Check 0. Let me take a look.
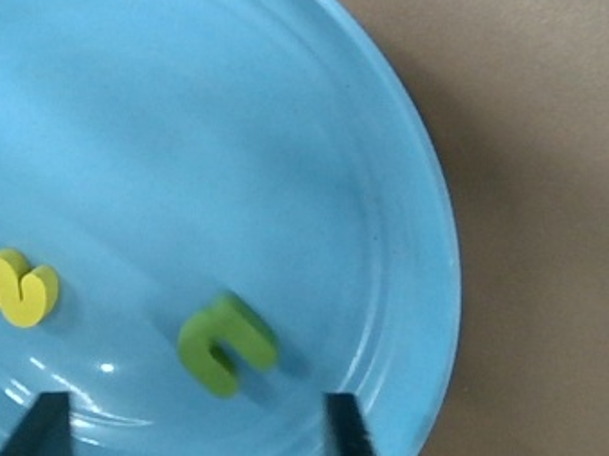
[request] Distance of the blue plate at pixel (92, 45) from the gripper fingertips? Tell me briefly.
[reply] approx 3.9 inches
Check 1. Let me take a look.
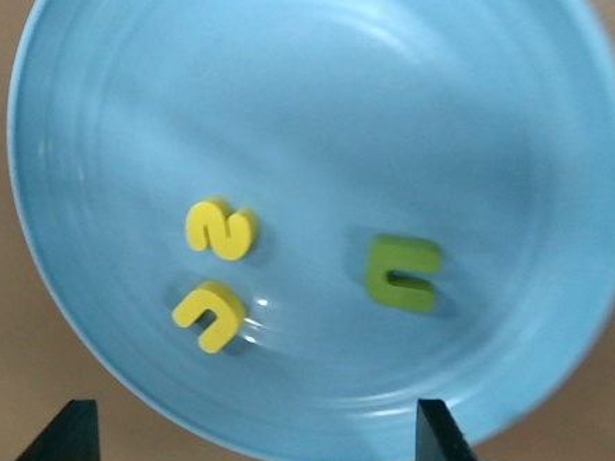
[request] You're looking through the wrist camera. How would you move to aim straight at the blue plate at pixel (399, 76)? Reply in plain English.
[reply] 1.7 inches right and 4.0 inches up in the end effector's frame.
